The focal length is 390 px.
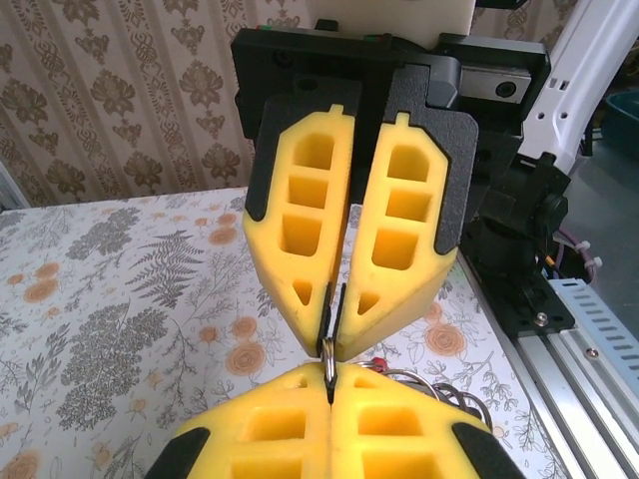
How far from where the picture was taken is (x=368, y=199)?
0.330 ft

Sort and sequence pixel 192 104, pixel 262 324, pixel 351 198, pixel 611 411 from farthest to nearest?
pixel 192 104 → pixel 262 324 → pixel 611 411 → pixel 351 198

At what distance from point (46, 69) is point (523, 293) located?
726 millimetres

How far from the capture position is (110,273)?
0.509m

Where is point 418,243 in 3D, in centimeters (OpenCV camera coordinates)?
(2.4, 0.1, 9.7)

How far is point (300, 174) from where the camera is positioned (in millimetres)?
104

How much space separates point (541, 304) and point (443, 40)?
0.364 m

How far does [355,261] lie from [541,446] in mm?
311

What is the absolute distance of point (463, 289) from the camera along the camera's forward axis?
1.456ft

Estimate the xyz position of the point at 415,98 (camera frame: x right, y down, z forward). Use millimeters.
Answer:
(26, -40, 108)

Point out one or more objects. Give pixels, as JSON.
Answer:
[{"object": "thin metal keyring", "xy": [327, 365]}]

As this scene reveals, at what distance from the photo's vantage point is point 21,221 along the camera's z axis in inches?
24.76

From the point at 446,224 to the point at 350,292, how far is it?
0.098 ft

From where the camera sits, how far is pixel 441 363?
37.1 cm

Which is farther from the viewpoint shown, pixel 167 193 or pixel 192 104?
pixel 167 193

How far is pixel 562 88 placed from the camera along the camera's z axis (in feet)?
1.121

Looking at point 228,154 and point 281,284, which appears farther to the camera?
point 228,154

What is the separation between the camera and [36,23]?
21.44 inches
